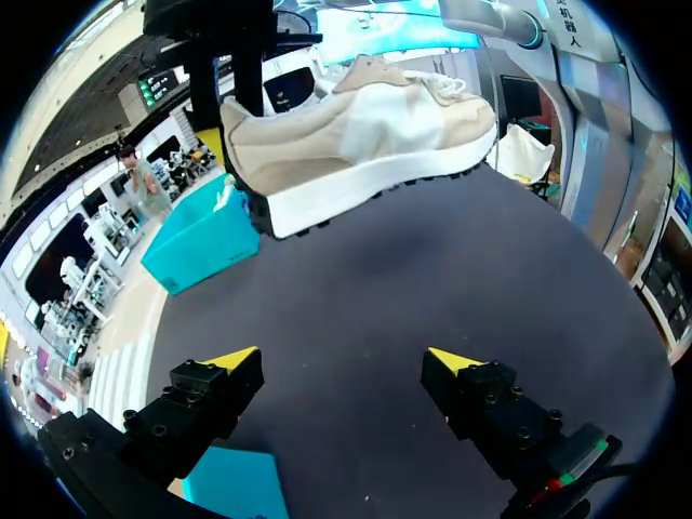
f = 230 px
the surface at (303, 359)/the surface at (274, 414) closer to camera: surface at (274, 414)
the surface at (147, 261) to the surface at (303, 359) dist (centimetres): 45.9
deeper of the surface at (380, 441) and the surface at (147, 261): surface at (147, 261)
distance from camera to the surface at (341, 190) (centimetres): 16.2
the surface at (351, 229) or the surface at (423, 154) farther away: surface at (351, 229)
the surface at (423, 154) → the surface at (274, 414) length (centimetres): 33.1
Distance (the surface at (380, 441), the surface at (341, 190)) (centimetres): 25.2
